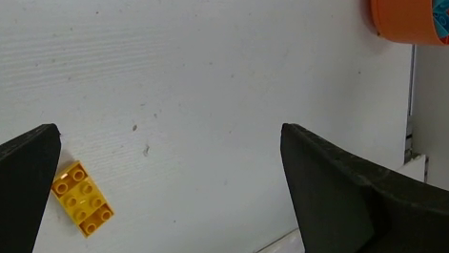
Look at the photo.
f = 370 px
Before I pick it up, is the lego at (76, 191) wider than 1 cm?
A) Yes
B) No
A
Checking: how far is the lego at (76, 191) from my camera right now?
A) 5.9 cm
B) 17.7 cm
C) 10.2 cm
D) 30.7 cm
D
